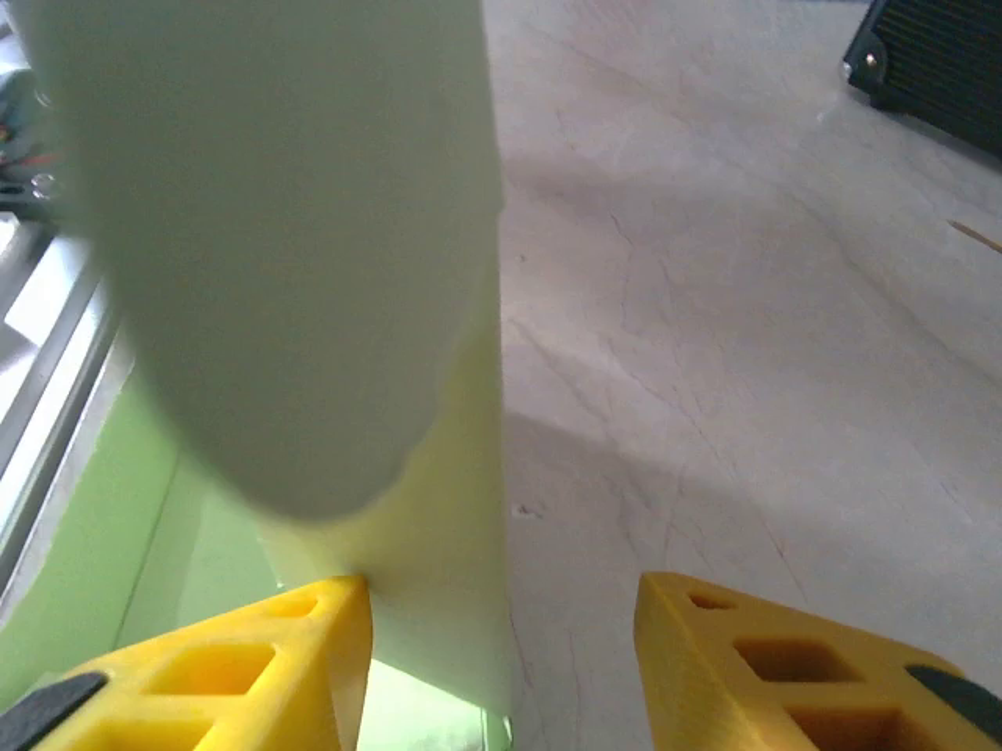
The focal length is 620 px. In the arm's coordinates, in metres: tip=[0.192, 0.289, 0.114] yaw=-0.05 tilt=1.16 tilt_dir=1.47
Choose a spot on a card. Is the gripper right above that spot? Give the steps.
Card: pixel (423, 517)
Going straight down, the gripper lands at: (458, 740)
Gap right in the picture ≈ -0.014 m
Gap up in the picture ≈ 0.014 m
Picture right, in the arm's axes = (cos(yaw), sin(yaw)) = (cos(-0.05), sin(-0.05)) = (0.999, -0.050)
Picture up, in the arm's axes = (-sin(yaw), cos(yaw)) = (0.050, 0.999)
Move = gap right · picture right + gap up · picture up = -0.014 · (0.999, -0.050) + 0.014 · (0.050, 0.999) = (-0.013, 0.015) m
Goal = tip + move = (0.192, 0.289) + (-0.013, 0.015) = (0.179, 0.304) m
Distance to move = √((-0.013)² + 0.015²) = 0.01985 m
Lined up (within 0.02 m)? 0.01985 < 0.02, so yes
